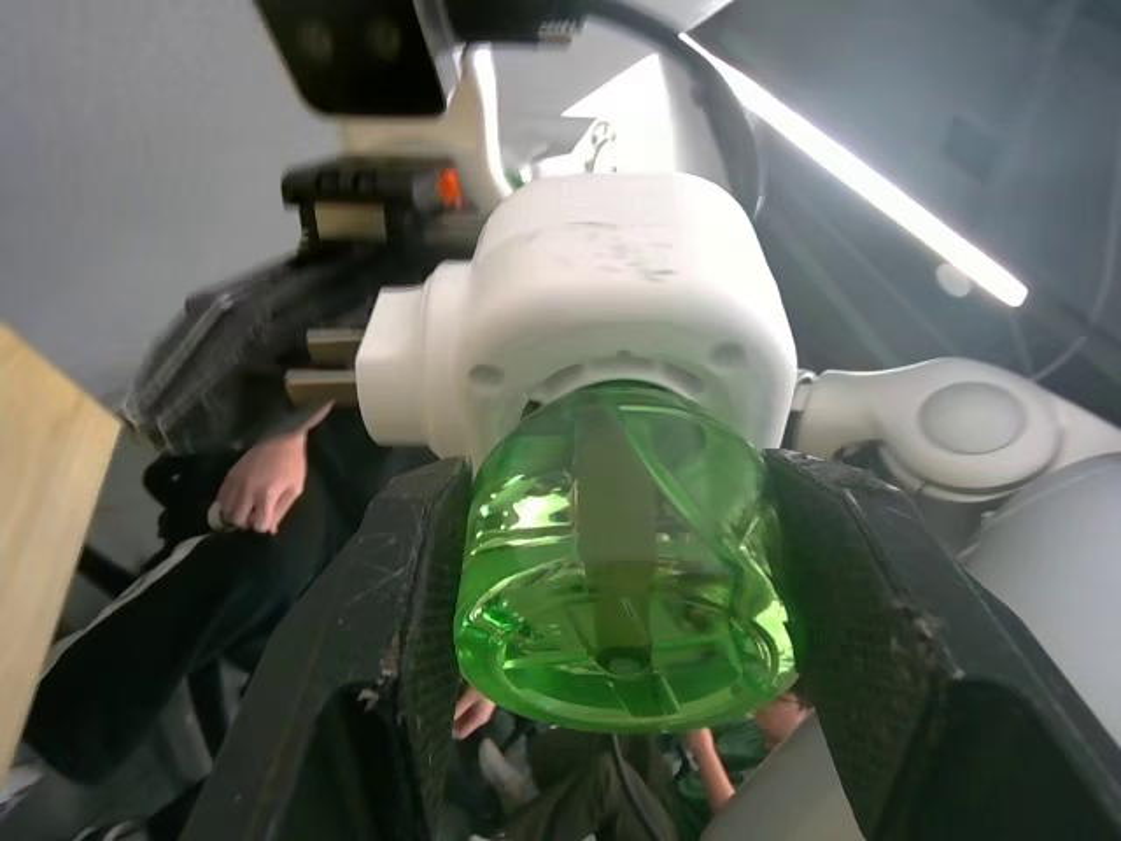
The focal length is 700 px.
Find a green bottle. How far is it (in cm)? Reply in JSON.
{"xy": [620, 608], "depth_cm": 8.1}
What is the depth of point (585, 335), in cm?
9.6
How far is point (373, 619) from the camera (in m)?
0.064
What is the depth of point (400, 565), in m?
0.070
